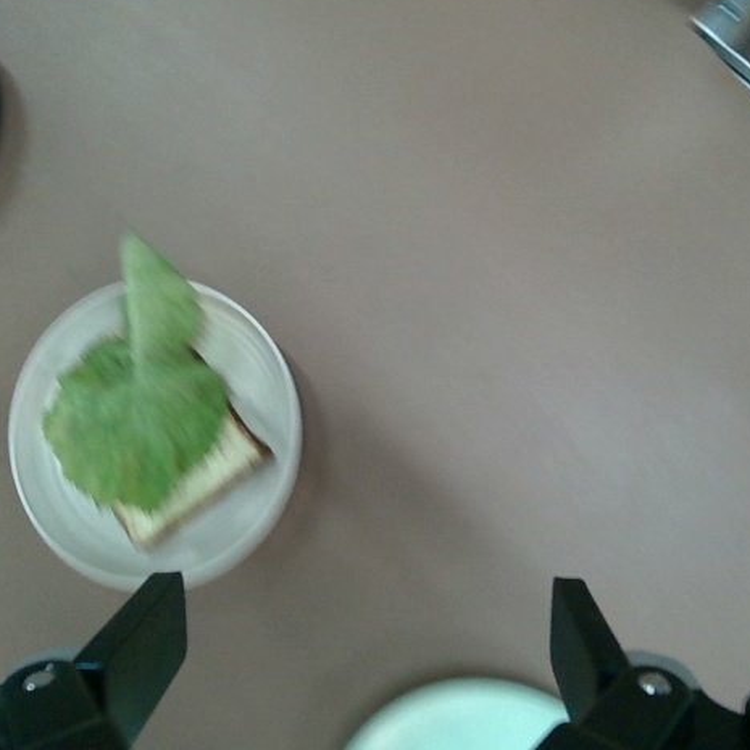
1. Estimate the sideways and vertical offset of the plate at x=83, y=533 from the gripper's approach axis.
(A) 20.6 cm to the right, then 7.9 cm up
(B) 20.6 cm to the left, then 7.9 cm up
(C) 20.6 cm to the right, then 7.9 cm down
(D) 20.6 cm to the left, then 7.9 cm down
(D) 20.6 cm to the left, then 7.9 cm down
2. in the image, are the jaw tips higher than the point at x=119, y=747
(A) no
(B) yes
(B) yes
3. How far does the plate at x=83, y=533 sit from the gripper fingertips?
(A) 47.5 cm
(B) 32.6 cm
(B) 32.6 cm
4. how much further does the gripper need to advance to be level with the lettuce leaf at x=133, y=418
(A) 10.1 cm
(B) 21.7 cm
(B) 21.7 cm
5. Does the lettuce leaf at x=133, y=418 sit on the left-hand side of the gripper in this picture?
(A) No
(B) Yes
(B) Yes
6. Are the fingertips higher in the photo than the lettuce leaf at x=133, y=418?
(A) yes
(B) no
(B) no
